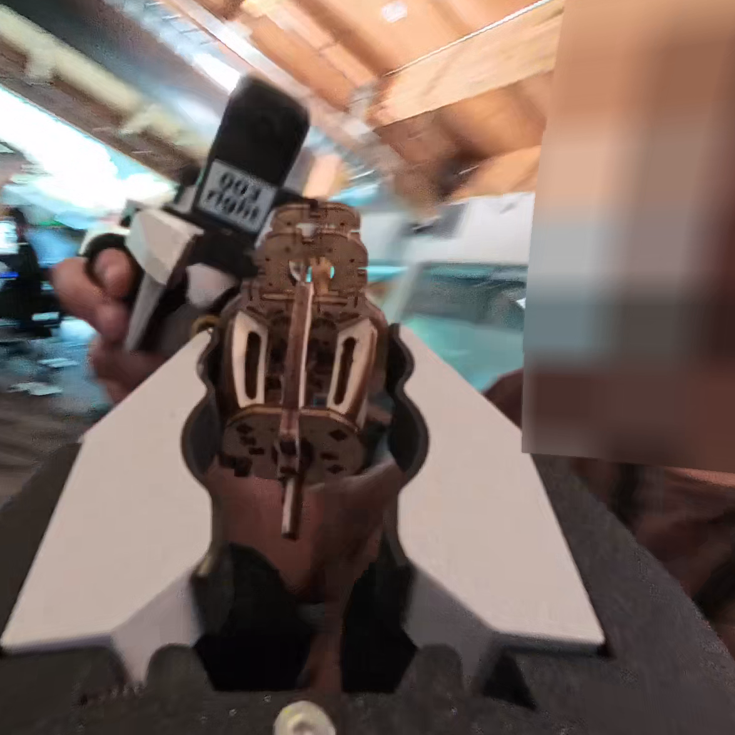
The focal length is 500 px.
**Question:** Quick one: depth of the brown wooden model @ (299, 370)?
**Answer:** About 11.0 cm from the camera.

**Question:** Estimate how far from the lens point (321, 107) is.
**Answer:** Point (321, 107) sits about 422.7 cm away.

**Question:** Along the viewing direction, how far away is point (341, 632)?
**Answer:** Close to 33.3 cm.

